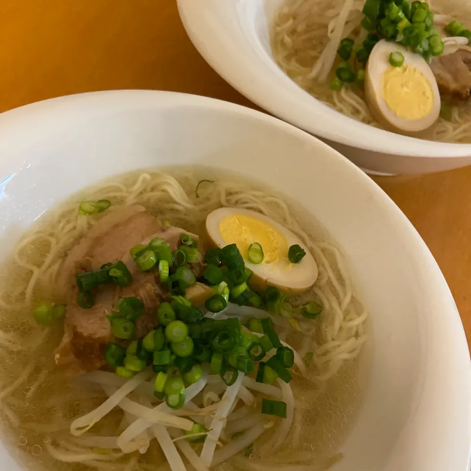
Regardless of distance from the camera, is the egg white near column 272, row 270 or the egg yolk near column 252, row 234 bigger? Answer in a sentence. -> It's the egg white.
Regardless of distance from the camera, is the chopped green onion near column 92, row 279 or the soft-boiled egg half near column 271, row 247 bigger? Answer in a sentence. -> It's the soft-boiled egg half.
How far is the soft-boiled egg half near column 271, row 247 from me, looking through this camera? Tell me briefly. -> 0.305 meters or so.
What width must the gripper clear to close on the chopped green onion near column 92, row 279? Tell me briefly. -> 0.007 meters, roughly.
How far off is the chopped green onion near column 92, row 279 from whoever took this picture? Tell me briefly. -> Maybe 0.272 meters.
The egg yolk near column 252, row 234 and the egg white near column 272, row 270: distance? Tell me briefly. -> Estimated: 0.020 meters.
